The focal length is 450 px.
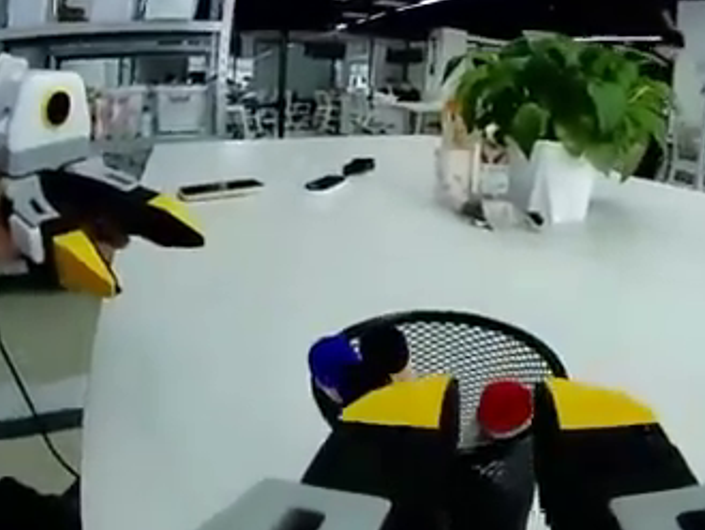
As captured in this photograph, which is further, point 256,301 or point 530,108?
point 530,108

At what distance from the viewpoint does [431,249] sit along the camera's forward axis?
22.26 inches

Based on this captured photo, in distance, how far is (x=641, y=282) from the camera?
0.434 meters

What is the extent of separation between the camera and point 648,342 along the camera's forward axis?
0.323m

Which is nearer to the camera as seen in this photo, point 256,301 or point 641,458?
point 641,458

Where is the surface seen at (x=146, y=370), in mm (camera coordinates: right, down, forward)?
(-161, 84, 315)

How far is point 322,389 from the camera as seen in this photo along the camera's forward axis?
5.37 inches

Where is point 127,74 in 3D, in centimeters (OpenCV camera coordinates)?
(-290.9, -207.0, 470.9)

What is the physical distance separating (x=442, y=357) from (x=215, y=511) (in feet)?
0.480

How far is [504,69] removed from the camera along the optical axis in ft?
1.985

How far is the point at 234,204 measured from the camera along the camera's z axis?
0.765 meters

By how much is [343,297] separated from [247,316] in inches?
3.87

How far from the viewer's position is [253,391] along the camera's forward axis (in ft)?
0.993

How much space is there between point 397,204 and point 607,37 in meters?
4.719

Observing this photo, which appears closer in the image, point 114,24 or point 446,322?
point 446,322

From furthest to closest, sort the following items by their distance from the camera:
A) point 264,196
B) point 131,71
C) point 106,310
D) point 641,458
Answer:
point 131,71
point 264,196
point 106,310
point 641,458

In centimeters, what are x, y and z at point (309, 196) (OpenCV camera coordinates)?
(-8.1, -12.4, 83.6)

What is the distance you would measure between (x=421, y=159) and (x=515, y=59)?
66.4 cm

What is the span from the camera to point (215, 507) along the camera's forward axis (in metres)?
0.206

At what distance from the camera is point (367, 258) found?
54.2 centimetres

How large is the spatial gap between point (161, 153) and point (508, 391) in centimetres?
141.8

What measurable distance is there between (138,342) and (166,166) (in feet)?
2.893

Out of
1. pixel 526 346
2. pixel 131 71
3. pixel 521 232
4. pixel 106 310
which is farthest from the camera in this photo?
pixel 131 71
